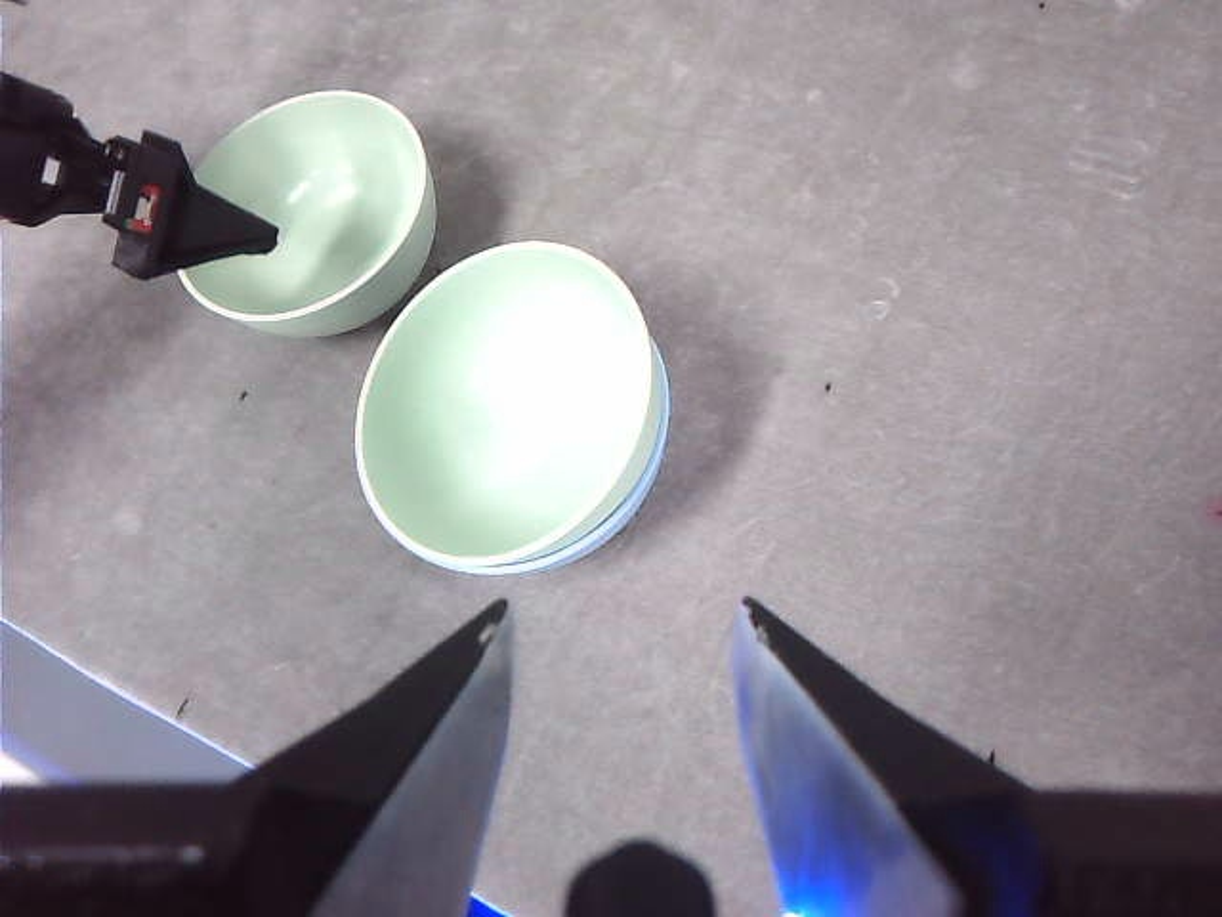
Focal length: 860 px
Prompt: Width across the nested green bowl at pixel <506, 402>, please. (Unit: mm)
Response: 132

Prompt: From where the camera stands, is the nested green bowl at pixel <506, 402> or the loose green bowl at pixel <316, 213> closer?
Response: nested green bowl

